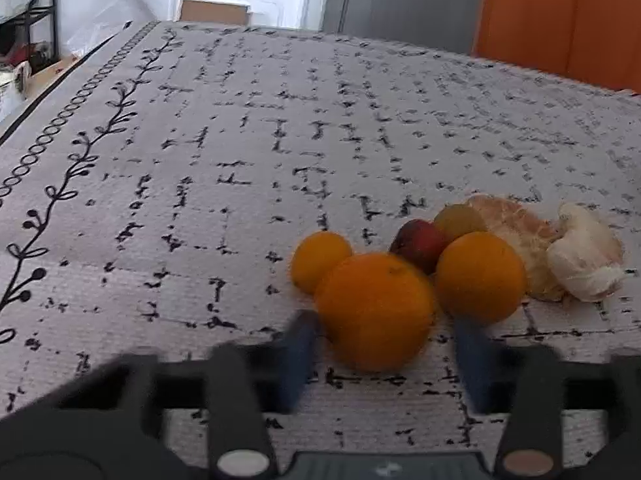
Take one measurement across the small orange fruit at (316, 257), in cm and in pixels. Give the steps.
True size ≈ 2.6 cm
Endpoints: (293, 281), (339, 235)
Size in the image = √((339 - 293)² + (281 - 235)²) = 65 px
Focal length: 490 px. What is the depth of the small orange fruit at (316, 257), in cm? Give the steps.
Distance from the camera = focal length · true size / size in the image = 490 · 2.6 / 65 = 19.6 cm
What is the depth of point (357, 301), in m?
0.153
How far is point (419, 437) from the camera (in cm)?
14.8
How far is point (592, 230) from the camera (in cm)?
23.3
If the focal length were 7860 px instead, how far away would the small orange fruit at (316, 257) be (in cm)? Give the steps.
Distance from the camera = focal length · true size / size in the image = 7860 · 2.6 / 65 = 314.4 cm
